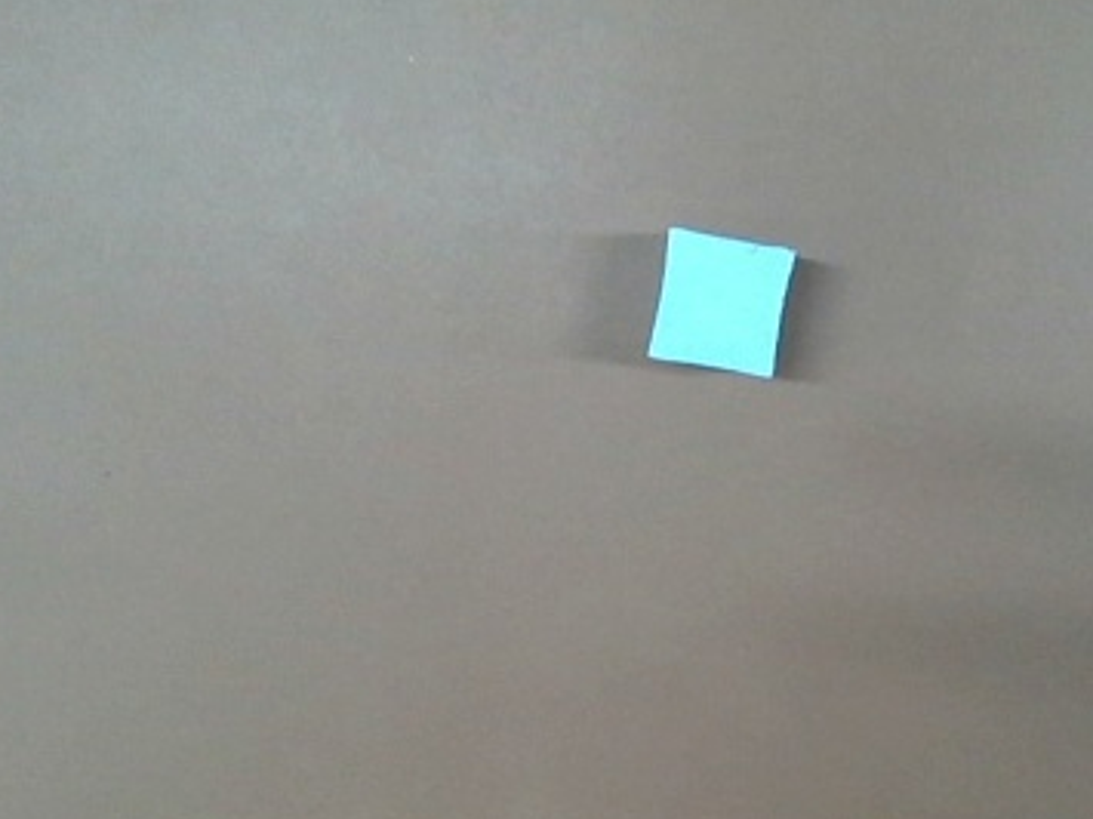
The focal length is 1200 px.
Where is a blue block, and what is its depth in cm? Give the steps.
Pixel: (725, 287)
Edge pixels: (710, 366), (733, 241)
Size in the image = √((733 - 710)² + (366 - 241)²) = 127 px
True size ≈ 5.7 cm
Distance = focal length × true size / size in the image = 1200 × 5.7 / 127 = 53.9 cm
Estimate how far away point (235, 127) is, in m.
0.603
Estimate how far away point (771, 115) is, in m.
0.593
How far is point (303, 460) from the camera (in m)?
0.636
